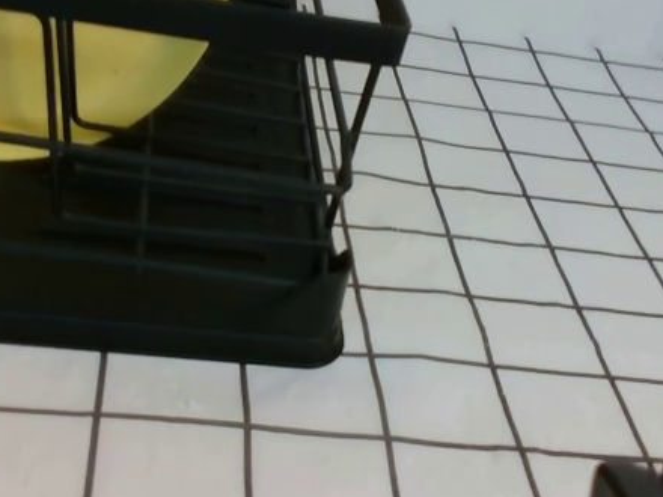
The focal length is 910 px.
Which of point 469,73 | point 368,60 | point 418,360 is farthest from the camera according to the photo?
point 469,73

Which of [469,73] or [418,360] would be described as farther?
[469,73]

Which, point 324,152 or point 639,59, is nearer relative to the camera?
point 324,152

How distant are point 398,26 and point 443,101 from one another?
24.4 cm

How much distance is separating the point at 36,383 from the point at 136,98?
0.376ft

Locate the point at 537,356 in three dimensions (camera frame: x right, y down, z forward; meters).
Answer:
(0.078, 0.041, 0.350)

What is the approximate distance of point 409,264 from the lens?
1.220ft

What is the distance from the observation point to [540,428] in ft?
1.057

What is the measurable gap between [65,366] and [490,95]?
0.296 m

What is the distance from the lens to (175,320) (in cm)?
29.8

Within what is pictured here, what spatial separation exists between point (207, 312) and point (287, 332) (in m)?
0.028

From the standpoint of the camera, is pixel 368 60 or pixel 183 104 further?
pixel 183 104

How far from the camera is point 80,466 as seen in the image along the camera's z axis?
0.862ft

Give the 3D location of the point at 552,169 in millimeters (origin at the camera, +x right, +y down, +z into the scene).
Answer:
(108, -39, 456)

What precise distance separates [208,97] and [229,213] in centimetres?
8.4

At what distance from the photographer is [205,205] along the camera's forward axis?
347 millimetres

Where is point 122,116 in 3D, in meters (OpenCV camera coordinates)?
(-0.078, -0.049, 0.338)

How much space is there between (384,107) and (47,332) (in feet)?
0.758

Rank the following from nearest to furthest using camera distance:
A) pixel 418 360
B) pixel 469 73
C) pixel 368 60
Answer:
pixel 368 60, pixel 418 360, pixel 469 73

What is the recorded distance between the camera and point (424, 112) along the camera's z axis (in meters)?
0.469

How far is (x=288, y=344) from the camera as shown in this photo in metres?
0.308

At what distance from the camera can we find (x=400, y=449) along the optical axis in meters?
0.299

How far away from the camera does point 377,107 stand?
46.1cm
